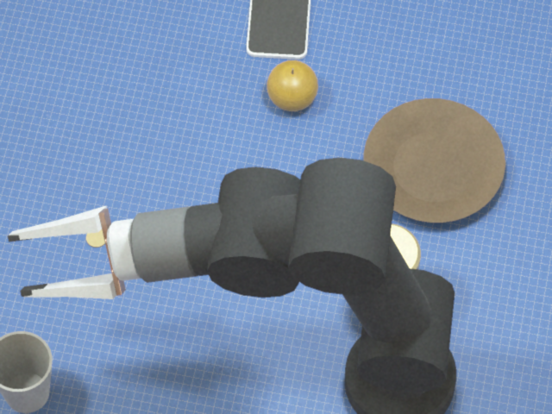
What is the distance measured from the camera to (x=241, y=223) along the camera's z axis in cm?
227.2

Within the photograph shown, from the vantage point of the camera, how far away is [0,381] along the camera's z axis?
8.194 ft

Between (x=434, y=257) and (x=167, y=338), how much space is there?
326 mm

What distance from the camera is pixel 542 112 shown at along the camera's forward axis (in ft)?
8.86

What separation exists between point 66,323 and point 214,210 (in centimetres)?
34.2

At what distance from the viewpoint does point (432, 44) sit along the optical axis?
2744mm

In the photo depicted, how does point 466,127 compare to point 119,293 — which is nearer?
point 119,293

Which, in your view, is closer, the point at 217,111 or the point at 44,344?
the point at 44,344

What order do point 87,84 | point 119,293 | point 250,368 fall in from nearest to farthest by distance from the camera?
point 119,293, point 250,368, point 87,84

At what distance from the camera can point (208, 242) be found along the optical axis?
2.29 m

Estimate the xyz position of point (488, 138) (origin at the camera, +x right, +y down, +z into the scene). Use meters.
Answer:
(0.253, -0.082, 2.663)

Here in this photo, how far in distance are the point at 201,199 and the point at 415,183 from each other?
254 millimetres

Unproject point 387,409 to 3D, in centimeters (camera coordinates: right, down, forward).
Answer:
(12.4, 22.5, 248.3)

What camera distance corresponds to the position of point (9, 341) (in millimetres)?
2475

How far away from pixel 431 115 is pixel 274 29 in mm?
225

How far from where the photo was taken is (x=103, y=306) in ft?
8.46

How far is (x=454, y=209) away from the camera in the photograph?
262.4 cm
